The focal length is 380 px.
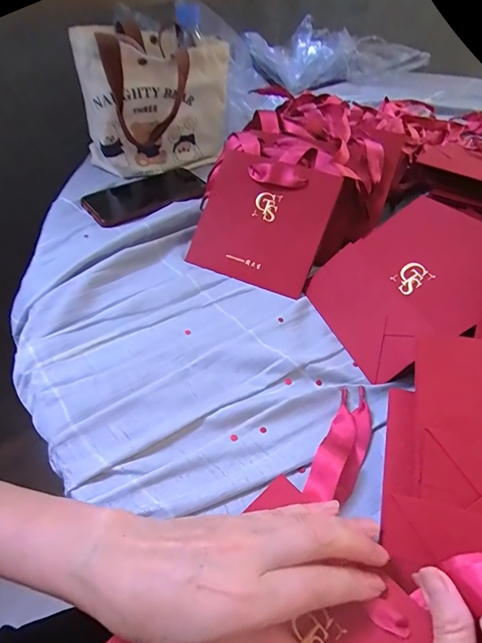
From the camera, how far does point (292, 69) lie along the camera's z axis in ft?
2.607

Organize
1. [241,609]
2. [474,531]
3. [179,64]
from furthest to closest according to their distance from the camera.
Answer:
[179,64] > [474,531] > [241,609]

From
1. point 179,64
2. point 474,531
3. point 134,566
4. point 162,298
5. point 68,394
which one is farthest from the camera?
point 179,64

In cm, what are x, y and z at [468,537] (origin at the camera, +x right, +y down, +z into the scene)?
(13.3, 12.6, 22.1)

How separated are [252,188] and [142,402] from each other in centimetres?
26.1

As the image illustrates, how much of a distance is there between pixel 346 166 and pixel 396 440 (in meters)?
0.310

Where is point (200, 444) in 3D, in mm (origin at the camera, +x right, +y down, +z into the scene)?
(-31, 93, 287)

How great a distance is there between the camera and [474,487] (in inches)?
9.10

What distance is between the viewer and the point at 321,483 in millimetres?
258

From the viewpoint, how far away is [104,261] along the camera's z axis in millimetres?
403

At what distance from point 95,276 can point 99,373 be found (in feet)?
0.389

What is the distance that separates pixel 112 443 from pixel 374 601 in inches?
7.80

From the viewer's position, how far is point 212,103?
0.566m

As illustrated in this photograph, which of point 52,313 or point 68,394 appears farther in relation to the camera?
point 52,313

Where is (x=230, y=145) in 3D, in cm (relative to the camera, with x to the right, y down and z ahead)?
(-1.3, -20.8, 44.9)

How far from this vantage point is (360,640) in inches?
7.85

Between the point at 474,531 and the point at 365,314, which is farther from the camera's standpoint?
the point at 365,314

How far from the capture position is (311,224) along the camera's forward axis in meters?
0.409

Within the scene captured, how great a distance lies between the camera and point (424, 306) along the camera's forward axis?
33.5 cm

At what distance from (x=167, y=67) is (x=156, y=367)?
1.283 feet

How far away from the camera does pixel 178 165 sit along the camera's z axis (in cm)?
59.2

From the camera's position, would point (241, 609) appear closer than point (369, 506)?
Yes

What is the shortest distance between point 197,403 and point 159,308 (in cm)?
12.0
